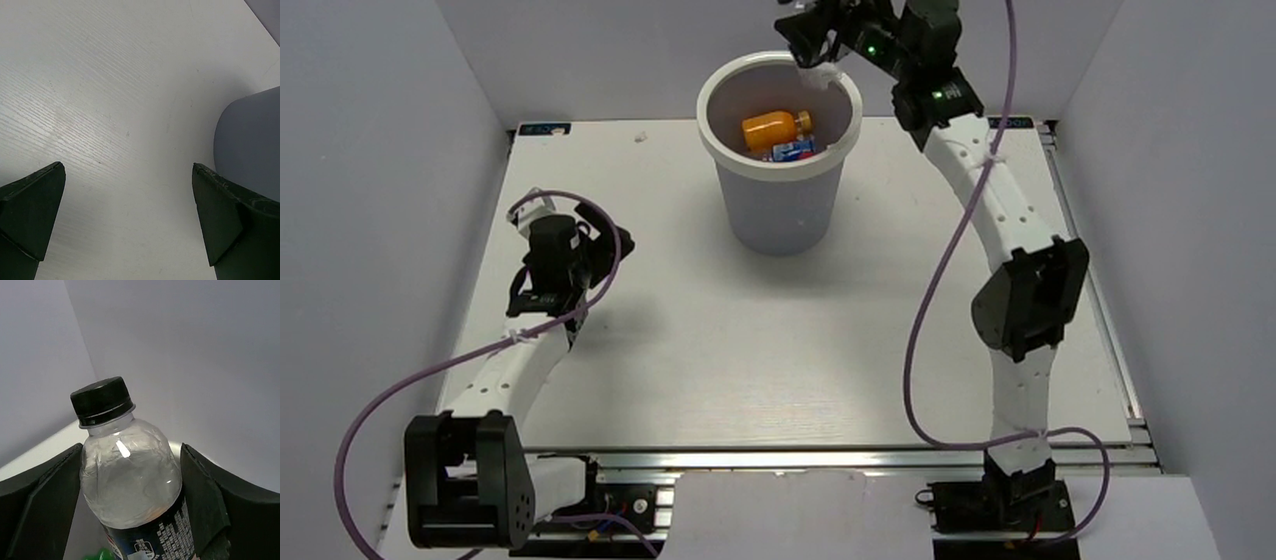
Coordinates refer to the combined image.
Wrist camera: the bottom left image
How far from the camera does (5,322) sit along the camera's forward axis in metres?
0.586

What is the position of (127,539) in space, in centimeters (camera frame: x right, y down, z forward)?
(-0.7, 6.7, 12.7)

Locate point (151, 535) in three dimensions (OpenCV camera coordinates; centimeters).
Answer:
(0.6, 6.5, 12.6)

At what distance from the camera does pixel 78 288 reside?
1.961ft

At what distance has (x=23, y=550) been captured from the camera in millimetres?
76

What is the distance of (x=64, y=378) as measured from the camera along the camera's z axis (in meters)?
0.751

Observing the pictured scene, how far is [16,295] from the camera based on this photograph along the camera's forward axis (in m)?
0.576

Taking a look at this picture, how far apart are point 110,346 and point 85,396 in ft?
1.771

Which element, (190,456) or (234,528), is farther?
(190,456)

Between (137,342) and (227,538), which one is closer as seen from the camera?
(227,538)

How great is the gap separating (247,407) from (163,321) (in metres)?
0.214

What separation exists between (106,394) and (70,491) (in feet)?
0.176

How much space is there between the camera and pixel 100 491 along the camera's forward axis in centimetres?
12.7

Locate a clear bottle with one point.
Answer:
(131, 478)

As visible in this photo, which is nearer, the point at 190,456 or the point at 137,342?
the point at 190,456

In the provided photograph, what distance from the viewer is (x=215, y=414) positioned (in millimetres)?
438

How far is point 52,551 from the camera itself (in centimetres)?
9.5

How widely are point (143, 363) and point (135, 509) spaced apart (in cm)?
46.2
